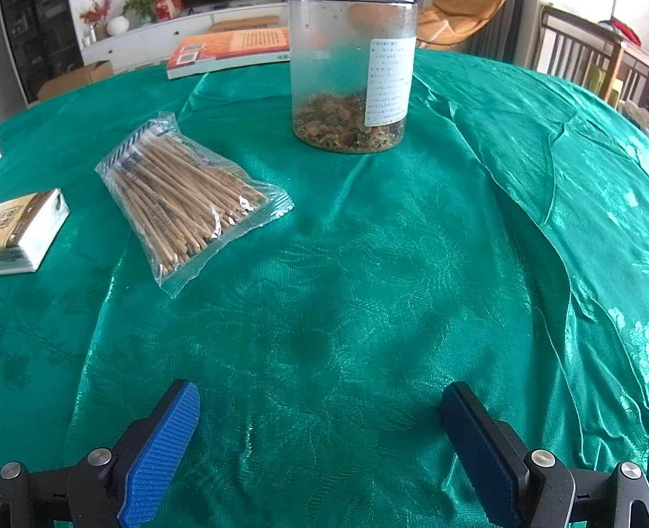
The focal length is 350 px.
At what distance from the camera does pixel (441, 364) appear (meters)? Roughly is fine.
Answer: 0.12 metres.
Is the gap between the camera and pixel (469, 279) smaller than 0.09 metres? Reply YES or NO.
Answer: NO.
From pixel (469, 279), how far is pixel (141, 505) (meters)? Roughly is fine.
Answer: 0.15 metres.
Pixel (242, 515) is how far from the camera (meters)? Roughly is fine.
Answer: 0.09 metres.
